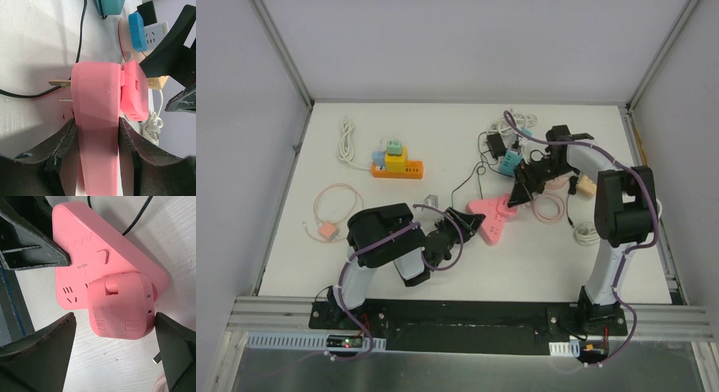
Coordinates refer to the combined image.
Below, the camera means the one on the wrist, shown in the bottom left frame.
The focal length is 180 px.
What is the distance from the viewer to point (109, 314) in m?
0.152

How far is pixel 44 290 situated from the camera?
33.2 centimetres

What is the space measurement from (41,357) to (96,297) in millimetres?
84

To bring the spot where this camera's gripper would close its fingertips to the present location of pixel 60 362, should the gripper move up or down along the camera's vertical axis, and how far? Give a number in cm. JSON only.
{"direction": "down", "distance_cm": 2.3}

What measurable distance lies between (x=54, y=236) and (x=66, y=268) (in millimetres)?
37

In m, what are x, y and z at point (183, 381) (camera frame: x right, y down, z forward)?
(0.043, 0.044, 0.083)

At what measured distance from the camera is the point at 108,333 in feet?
0.509

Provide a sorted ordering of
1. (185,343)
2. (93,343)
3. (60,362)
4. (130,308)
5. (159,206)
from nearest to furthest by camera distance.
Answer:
(185,343)
(60,362)
(130,308)
(159,206)
(93,343)

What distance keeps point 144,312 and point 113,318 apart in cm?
2.9

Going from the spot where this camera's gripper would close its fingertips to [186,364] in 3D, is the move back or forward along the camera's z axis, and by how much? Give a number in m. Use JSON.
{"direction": "back", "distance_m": 0.070}

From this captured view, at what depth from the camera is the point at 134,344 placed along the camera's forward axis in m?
0.212

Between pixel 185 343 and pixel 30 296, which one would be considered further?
pixel 30 296

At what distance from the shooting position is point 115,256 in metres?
0.158

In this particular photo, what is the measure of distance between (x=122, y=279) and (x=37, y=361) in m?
0.088

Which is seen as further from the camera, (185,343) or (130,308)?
(130,308)

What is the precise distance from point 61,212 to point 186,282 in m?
0.138

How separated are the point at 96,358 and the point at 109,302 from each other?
0.142 metres

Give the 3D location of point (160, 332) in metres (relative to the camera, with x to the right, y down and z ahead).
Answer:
(0.047, 0.029, 0.127)

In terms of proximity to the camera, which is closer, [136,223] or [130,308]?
[130,308]

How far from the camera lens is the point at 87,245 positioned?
0.174 metres

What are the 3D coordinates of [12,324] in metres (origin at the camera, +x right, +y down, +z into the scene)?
(-0.203, 0.074, 0.447)

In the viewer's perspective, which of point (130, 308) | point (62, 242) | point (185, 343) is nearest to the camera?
point (185, 343)

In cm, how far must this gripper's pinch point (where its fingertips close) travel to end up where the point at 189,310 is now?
7.6

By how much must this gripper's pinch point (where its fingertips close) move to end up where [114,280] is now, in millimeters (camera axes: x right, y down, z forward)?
(-1, -31, 0)

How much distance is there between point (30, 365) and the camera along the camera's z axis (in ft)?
0.247

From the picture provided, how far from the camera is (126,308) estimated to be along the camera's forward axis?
141 millimetres

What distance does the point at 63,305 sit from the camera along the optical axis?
241mm
